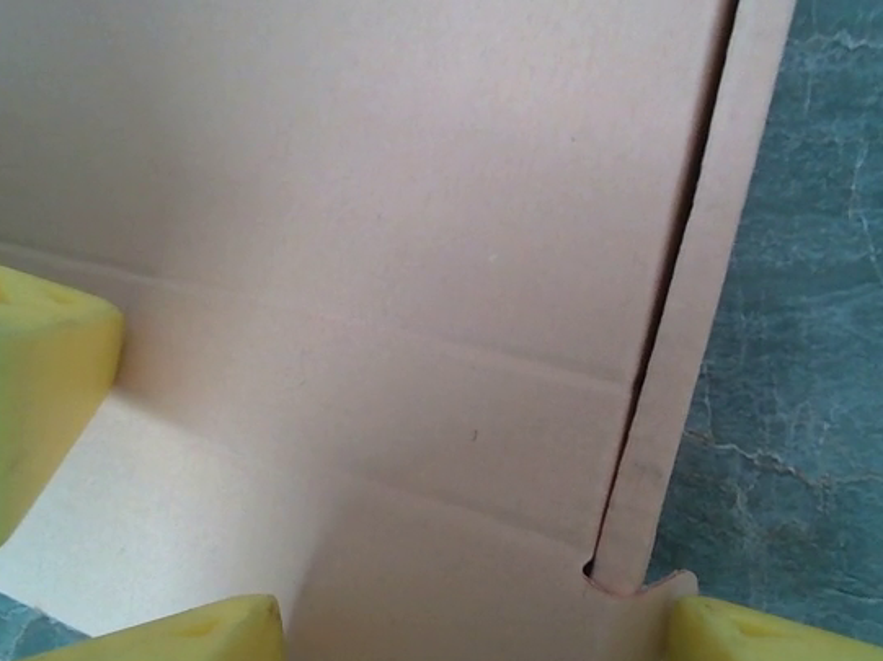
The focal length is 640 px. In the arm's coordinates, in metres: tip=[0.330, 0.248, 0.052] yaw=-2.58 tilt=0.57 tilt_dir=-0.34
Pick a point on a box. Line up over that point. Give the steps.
Box: at (368, 294)
Where the gripper would land: (474, 626)
Error right in the image ≈ -0.012 m
Error up in the image ≈ 0.048 m
Image right, in the arm's axes = (cos(yaw), sin(yaw)) = (cos(-2.58), sin(-2.58)) = (-0.846, -0.533)
Image up, in the arm's axes = (-sin(yaw), cos(yaw)) = (0.533, -0.846)
Move = error right × image right + error up × image up = -0.012 × (-0.846, -0.533) + 0.048 × (0.533, -0.846) = (0.036, -0.034) m
Goal = tip + move = (0.330, 0.248) + (0.036, -0.034) = (0.366, 0.214) m
Distance to move = √(0.036² + (-0.034)²) = 0.050 m
Lined up to begin with (within 0.02 m)? 0.050 ≥ 0.02, so no
